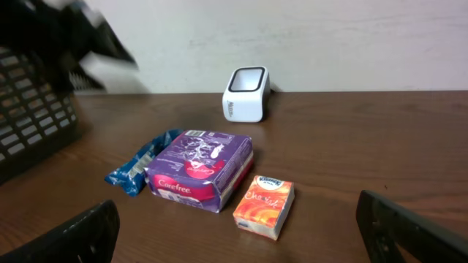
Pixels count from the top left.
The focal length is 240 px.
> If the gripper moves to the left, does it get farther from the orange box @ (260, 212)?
yes
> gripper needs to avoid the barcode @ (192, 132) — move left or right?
right
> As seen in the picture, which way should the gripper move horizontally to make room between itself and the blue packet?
right
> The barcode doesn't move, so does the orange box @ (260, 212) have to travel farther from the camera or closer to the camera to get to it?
farther
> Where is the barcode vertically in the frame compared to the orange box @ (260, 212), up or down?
up
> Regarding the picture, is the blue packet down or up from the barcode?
down
